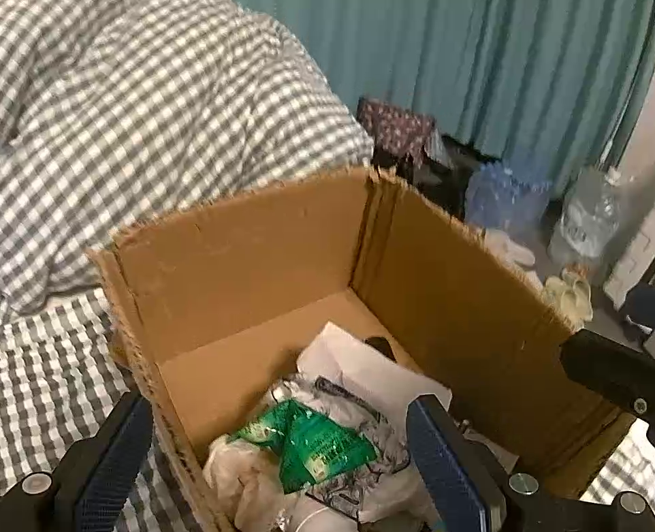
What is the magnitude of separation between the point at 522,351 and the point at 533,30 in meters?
2.036

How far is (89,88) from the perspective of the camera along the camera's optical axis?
34.0 centimetres

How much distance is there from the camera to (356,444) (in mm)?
233

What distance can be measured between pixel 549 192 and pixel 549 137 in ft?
1.108

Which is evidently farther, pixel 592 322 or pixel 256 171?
pixel 592 322

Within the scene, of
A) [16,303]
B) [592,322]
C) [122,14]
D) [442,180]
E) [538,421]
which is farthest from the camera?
[442,180]

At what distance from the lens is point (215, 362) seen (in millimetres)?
347

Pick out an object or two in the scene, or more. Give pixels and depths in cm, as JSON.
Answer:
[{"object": "brown cardboard box", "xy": [253, 266], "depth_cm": 32.9}, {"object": "green snack bag", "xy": [314, 443], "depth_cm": 21.9}, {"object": "rumpled checked duvet", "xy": [22, 130], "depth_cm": 30.5}]

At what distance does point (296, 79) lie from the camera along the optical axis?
47.0 centimetres

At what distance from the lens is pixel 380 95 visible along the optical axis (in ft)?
6.153

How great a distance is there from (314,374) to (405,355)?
0.131 m

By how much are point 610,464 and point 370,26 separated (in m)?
1.738

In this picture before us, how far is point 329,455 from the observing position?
21.9 centimetres

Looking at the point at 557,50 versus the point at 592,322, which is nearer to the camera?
the point at 592,322

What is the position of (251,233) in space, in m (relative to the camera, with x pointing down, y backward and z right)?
(-0.024, -0.307, -0.056)

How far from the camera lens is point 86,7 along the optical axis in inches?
13.06

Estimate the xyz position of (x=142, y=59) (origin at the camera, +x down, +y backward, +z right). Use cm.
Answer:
(-21.4, -36.0, -18.0)

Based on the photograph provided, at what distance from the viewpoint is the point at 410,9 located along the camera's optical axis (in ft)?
5.235
